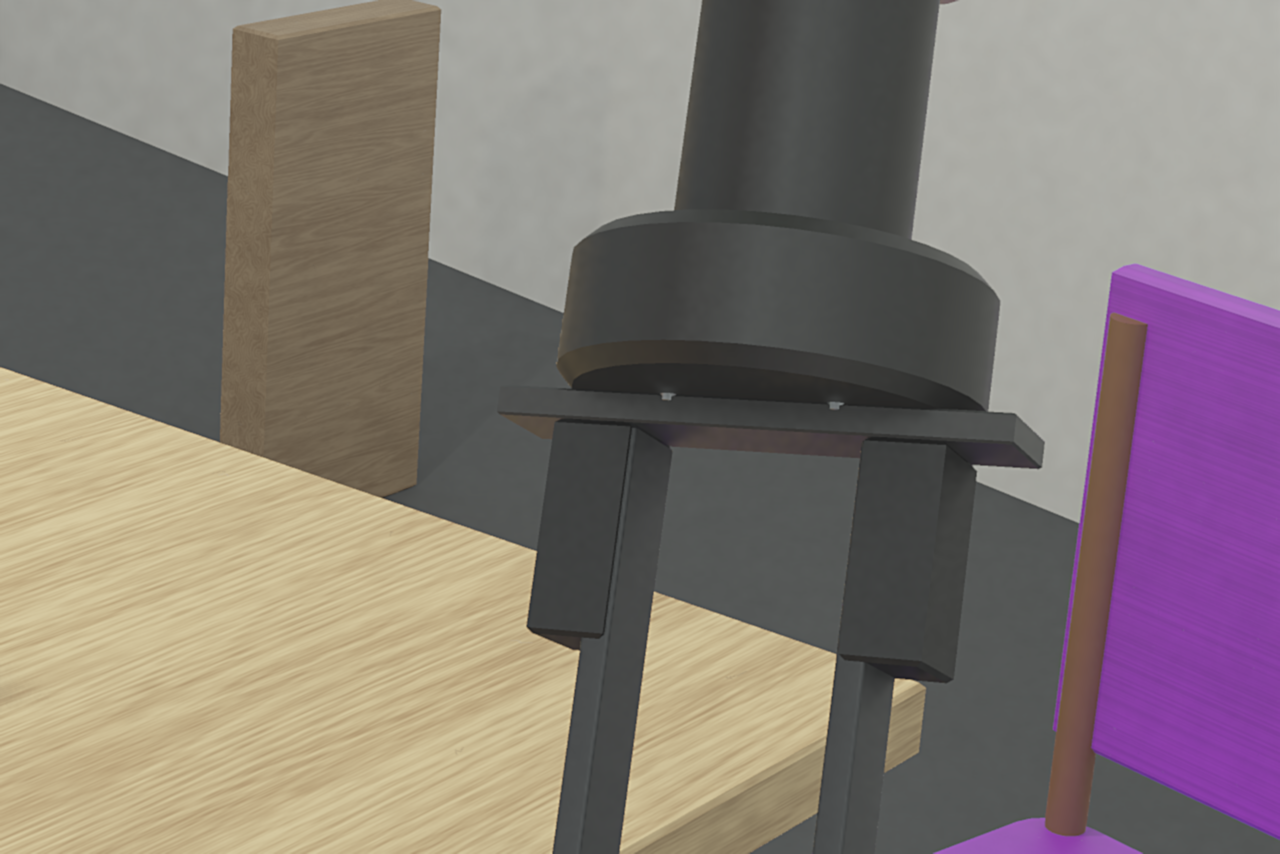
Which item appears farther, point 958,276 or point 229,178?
point 229,178

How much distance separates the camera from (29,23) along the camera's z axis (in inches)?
223.06

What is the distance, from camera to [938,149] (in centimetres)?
403.7

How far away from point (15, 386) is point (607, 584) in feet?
2.698

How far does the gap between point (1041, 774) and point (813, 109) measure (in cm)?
271.4

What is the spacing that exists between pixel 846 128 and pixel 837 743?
117 millimetres

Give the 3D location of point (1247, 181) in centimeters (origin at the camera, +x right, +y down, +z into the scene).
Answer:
(72.4, -29.3, 367.5)

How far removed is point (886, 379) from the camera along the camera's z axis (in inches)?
22.22

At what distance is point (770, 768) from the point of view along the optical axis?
1.052 m

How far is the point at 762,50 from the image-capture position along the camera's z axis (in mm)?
591

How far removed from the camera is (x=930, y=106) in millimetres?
4035

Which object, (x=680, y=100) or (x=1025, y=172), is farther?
(x=680, y=100)

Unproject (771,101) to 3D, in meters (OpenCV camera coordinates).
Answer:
(0.025, -0.062, 0.587)

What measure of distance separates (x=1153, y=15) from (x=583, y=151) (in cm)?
109.3

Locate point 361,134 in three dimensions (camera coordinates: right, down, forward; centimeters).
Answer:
(-32.9, -34.6, 364.5)

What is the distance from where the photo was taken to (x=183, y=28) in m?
5.295

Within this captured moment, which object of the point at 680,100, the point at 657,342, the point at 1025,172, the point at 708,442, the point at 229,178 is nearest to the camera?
the point at 657,342

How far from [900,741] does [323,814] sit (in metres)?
0.237

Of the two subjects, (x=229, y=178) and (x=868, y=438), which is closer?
(x=868, y=438)

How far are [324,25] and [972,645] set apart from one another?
3.393ft

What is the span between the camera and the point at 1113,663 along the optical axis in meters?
2.019

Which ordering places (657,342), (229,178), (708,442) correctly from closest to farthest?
(657,342)
(708,442)
(229,178)

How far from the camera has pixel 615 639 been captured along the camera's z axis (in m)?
0.592
